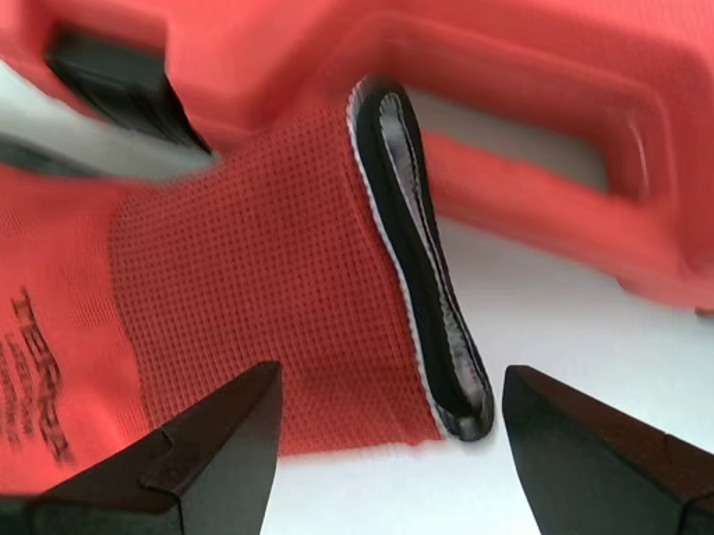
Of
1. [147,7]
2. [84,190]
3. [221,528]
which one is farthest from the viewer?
[84,190]

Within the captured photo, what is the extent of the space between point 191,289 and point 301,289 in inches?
1.10

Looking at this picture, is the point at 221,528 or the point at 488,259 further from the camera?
the point at 488,259

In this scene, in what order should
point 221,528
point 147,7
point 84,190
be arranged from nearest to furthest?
point 221,528, point 147,7, point 84,190

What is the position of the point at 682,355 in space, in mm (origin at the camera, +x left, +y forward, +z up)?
(-90, 150, -25)

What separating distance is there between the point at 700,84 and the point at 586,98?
28 millimetres

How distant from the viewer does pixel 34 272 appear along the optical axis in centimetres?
13.4

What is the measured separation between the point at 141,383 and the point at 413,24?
0.11 metres

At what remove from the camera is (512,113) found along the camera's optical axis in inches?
6.12

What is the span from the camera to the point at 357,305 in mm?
105

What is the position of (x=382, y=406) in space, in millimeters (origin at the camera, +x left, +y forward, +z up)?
(-5, 105, -27)

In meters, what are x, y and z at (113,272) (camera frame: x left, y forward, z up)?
(0.058, 0.128, -0.001)

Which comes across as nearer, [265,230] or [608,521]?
[608,521]

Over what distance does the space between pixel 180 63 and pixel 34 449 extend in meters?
0.10

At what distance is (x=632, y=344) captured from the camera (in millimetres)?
151

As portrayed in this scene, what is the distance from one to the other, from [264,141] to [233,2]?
0.093ft

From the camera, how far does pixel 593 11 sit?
0.372 feet

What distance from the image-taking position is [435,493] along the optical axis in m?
0.14

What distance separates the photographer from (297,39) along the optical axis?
0.11 metres

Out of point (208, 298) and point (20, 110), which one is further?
point (20, 110)

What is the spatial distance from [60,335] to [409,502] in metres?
0.10

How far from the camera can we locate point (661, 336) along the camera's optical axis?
0.15 m

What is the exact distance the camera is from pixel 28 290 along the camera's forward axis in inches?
5.24
